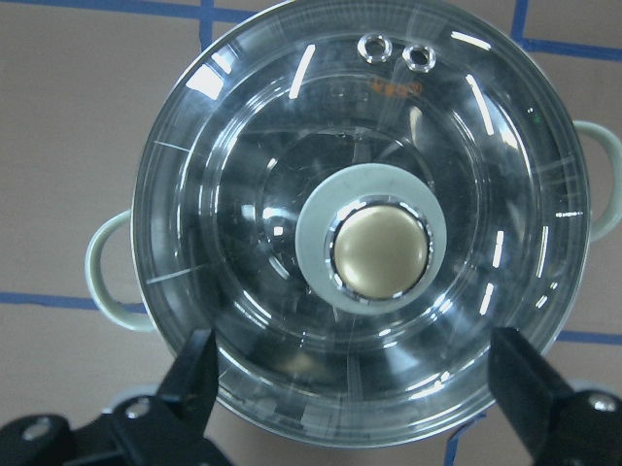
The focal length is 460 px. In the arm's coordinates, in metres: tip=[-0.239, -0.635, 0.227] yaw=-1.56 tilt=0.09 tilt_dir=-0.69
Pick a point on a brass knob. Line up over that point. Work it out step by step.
Brass knob: at (381, 247)
Spot straight below the gripper: (341, 303)
Gap right in the picture ~ 0.015 m
Gap up in the picture ~ 0.029 m
Picture right, in the arm's axes = (cos(yaw), sin(yaw)) = (cos(-1.56), sin(-1.56)) = (0.011, -1.000)
Picture up, in the arm's axes = (-sin(yaw), cos(yaw)) = (1.000, 0.011)
Move = gap right * picture right + gap up * picture up = 0.015 * (0.011, -1.000) + 0.029 * (1.000, 0.011) = (0.029, -0.015) m
New position = tip + move = (-0.239, -0.635) + (0.029, -0.015) = (-0.210, -0.650) m
Length of the move = sqrt(0.029**2 + (-0.015)**2) = 0.033 m
Lined up before the move (within 0.02 m)? 0.033 >= 0.02, so no
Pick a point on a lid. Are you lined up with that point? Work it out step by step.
Lid: at (362, 196)
Spot straight below the gripper: (341, 303)
Gap right in the picture ~ 0.009 m
Gap up in the picture ~ 0.049 m
Picture right, in the arm's axes = (cos(yaw), sin(yaw)) = (cos(-1.56), sin(-1.56)) = (0.011, -1.000)
Picture up, in the arm's axes = (-sin(yaw), cos(yaw)) = (1.000, 0.011)
Move = gap right * picture right + gap up * picture up = 0.009 * (0.011, -1.000) + 0.049 * (1.000, 0.011) = (0.049, -0.008) m
New position = tip + move = (-0.239, -0.635) + (0.049, -0.008) = (-0.190, -0.643) m
Length of the move = sqrt(0.049**2 + (-0.008)**2) = 0.050 m
Lined up (within 0.02 m)? 0.050 >= 0.02, so no
